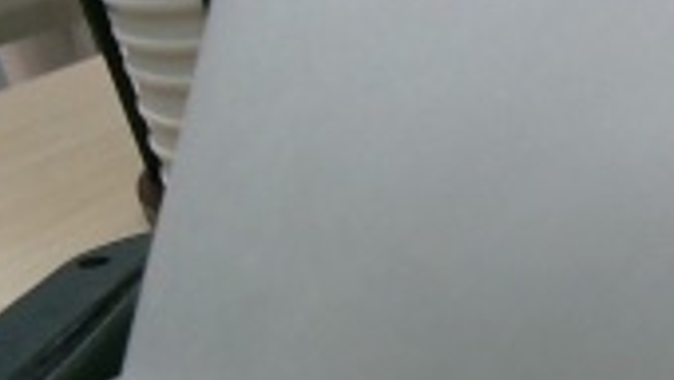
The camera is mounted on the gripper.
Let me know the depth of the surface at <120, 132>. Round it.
0.45 meters.
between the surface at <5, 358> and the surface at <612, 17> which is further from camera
The surface at <5, 358>.
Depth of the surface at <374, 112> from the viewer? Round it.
0.05 meters.
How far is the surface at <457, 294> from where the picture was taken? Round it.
0.05 meters.
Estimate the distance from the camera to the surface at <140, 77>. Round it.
0.33 meters.
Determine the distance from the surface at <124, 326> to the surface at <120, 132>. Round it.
0.38 meters.
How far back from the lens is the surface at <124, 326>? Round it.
0.08 meters.
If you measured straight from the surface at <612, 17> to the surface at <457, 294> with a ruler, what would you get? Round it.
0.02 meters.
